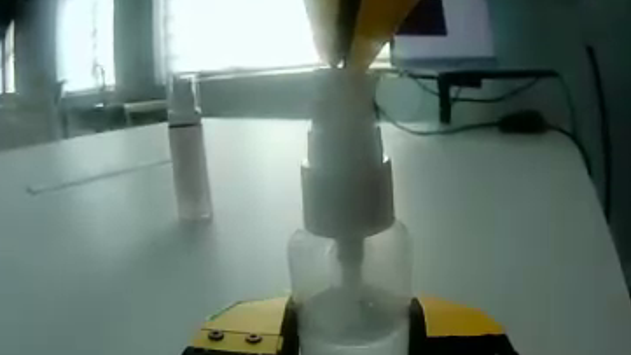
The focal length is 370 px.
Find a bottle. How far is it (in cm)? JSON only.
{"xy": [352, 249], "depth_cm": 8.3}
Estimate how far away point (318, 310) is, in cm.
8.7
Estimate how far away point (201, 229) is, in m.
0.269
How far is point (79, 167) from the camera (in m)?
0.527
